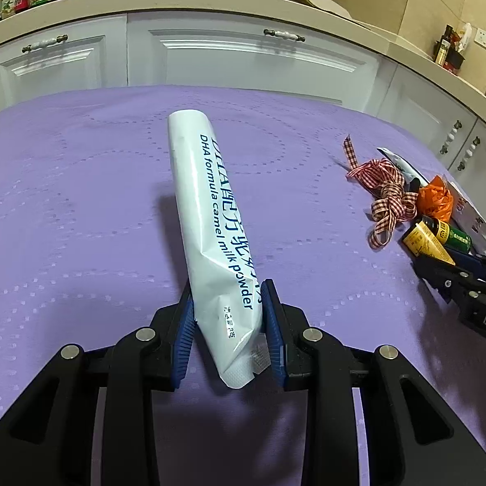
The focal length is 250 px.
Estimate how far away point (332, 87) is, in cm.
69.3
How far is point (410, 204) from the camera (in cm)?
17.6
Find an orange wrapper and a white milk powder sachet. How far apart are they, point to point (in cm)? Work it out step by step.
Orange wrapper: pixel (434, 199), depth ≈ 17.3 cm
White milk powder sachet: pixel (219, 262), depth ≈ 10.2 cm
Gap in the image plane ≈ 19.1 cm
Depth gap = 17.3 − 10.2 = 7.1 cm
Straight-line distance = √(gap in the image plane² + depth gap²) = √(19.1² + 7.1²) = 20.4 cm
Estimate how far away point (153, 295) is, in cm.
12.4
